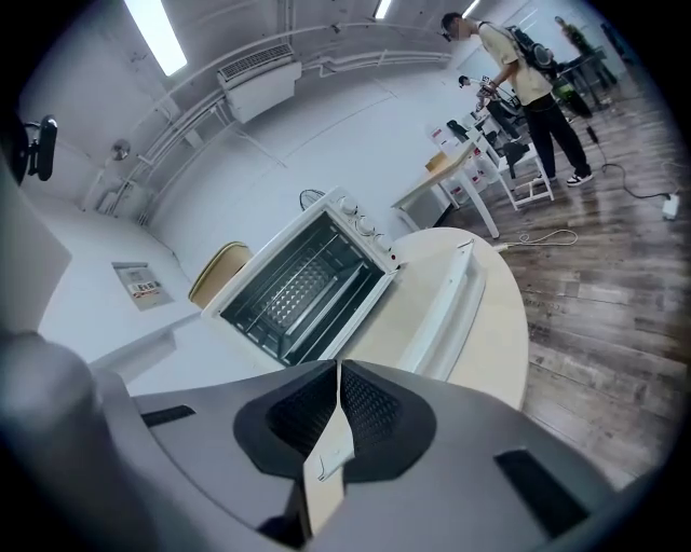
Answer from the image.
Compare the depth of the spot at (284, 333) and the spot at (381, 149). Which is farther?
spot at (381, 149)

Let me know the depth of the spot at (283, 191). Report lengths in cm.
172.5

The spot at (215, 367) is how far from the camera? Report lengths in cm.
108.0

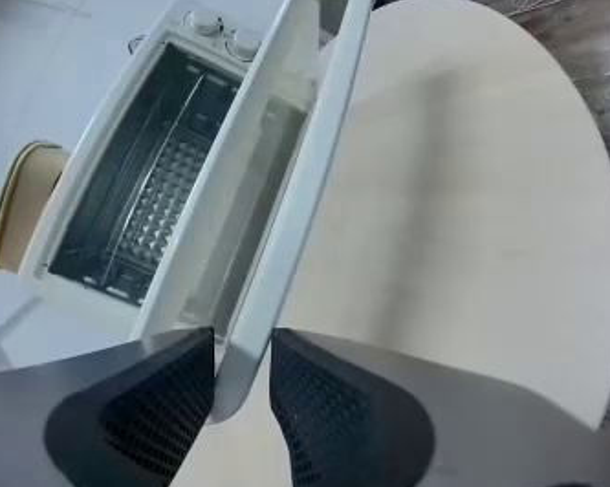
Compare the depth of the spot at (246, 55) and the spot at (499, 125). Which is farther?
spot at (246, 55)

Let me know the depth of the spot at (37, 149). Report lengths in cm.
19.5

The spot at (94, 70) is how far from the camera? Report lengths in cm.
122.4

